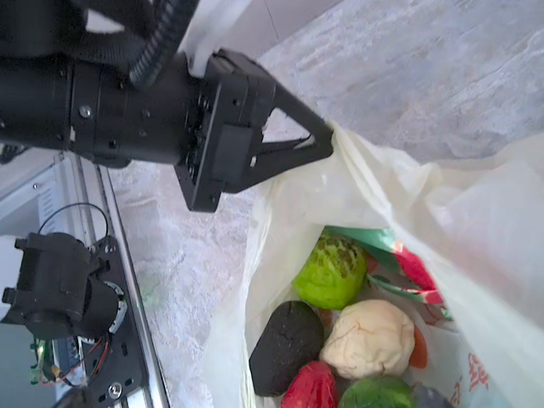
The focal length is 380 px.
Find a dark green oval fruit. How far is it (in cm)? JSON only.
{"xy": [290, 340], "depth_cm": 35.0}
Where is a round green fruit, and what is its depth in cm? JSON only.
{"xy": [328, 281], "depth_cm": 34.9}
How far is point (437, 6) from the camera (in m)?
0.543
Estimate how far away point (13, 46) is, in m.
0.143
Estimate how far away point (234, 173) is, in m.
0.198
